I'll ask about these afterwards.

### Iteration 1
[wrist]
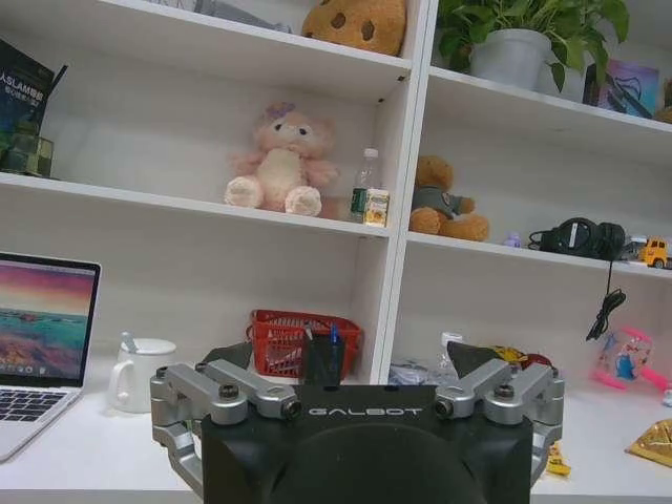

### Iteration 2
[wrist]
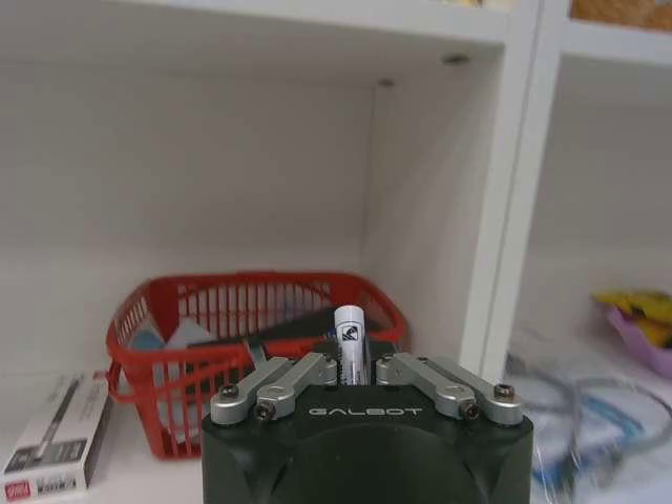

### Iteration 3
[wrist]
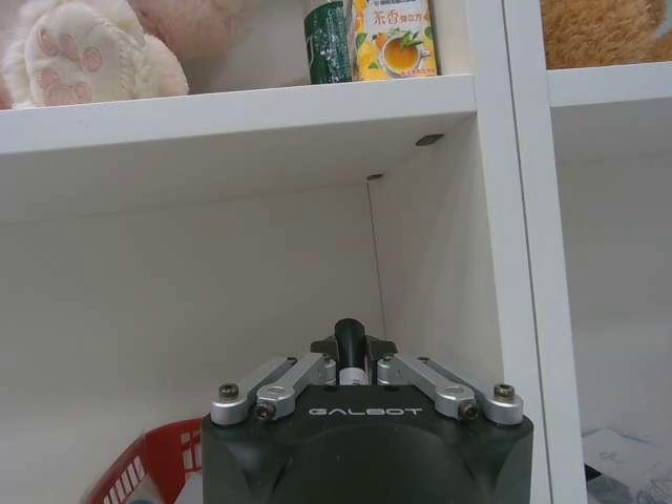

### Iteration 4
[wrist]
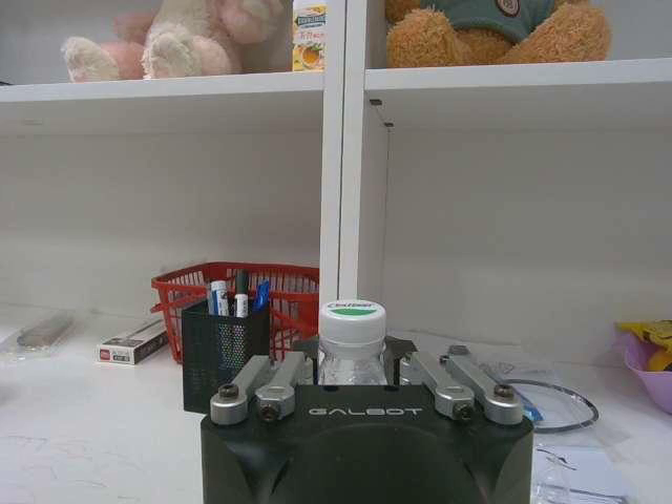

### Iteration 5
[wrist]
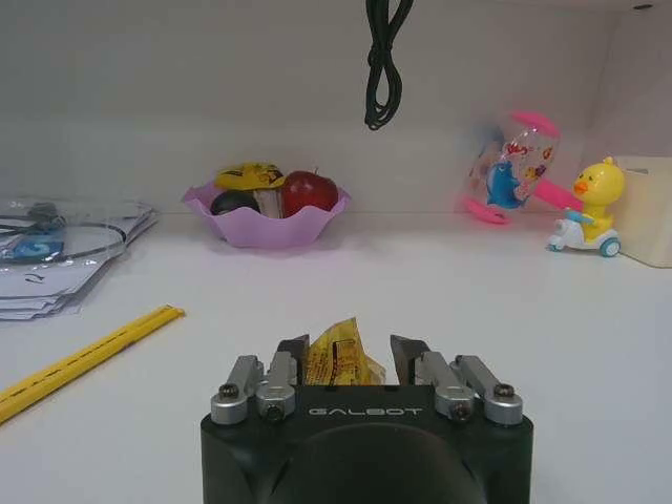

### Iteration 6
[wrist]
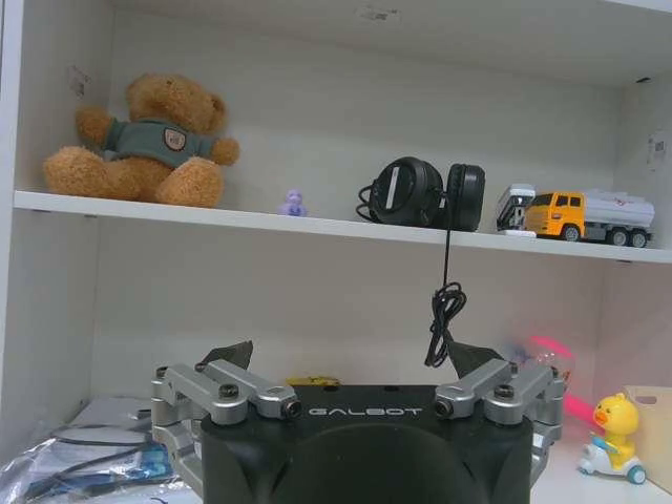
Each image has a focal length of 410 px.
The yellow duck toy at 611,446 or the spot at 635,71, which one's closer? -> the yellow duck toy at 611,446
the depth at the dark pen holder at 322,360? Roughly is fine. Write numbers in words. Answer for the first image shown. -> eighty centimetres
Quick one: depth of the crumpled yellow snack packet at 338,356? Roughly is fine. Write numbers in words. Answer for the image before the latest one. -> twenty centimetres
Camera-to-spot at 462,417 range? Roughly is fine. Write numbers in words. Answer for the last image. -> thirteen centimetres
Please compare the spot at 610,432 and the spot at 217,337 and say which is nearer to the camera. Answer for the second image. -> the spot at 610,432
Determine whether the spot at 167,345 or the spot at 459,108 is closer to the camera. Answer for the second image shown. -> the spot at 459,108
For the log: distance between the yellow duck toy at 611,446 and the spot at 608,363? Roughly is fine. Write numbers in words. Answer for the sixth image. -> twenty-five centimetres
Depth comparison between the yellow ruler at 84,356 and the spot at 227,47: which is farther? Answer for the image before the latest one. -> the spot at 227,47
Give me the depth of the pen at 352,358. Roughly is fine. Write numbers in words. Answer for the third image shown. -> nineteen centimetres
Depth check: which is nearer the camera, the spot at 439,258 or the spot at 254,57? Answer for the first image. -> the spot at 254,57
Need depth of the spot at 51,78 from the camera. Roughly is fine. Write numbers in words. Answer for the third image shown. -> eighteen centimetres
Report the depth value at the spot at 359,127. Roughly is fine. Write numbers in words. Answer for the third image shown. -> twenty centimetres
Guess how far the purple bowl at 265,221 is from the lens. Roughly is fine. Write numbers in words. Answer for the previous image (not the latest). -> forty-six centimetres
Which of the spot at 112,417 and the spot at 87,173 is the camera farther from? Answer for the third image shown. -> the spot at 112,417
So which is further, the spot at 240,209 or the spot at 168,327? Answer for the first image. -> the spot at 168,327
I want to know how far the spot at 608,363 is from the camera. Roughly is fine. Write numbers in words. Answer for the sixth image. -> eighty-one centimetres
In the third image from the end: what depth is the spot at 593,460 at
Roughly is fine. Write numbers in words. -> thirty-five centimetres
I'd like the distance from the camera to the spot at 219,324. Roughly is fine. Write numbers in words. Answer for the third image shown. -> forty-one centimetres
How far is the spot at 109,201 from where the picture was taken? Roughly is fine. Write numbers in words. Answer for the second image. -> forty-three centimetres
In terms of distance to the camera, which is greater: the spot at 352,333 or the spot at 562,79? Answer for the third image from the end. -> the spot at 562,79
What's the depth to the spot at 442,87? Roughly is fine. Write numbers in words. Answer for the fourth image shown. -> thirty-six centimetres
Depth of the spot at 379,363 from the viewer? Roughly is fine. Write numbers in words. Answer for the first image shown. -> eighty-five centimetres
